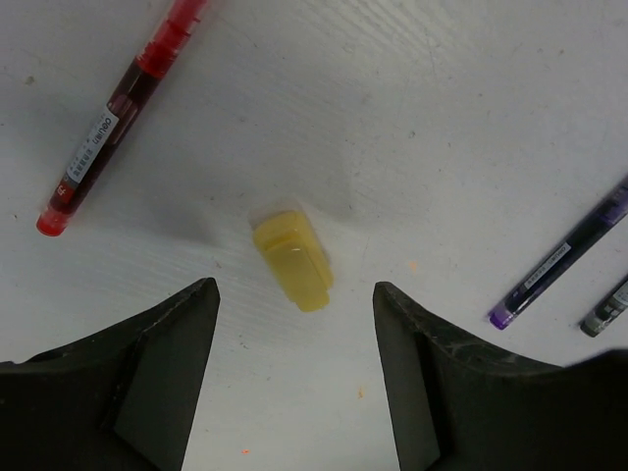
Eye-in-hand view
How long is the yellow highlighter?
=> 47 millimeters.
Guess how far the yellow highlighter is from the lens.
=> 154 millimeters.
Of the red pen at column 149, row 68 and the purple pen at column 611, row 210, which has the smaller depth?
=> The red pen.
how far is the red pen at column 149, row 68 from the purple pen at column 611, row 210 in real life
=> 204 millimeters.
